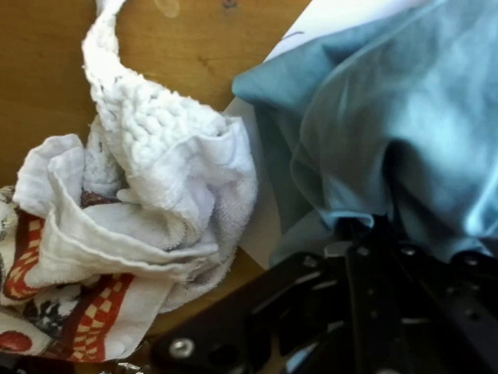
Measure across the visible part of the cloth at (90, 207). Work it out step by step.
Real size ≈ 13.7 cm
Opposite edges: (25, 160), (207, 291)
Size in pixels = sqrt((207 - 25)^2 + (291 - 160)^2) = 224 px
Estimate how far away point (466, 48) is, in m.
0.120
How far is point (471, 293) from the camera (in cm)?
9.9
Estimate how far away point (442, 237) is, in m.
0.124
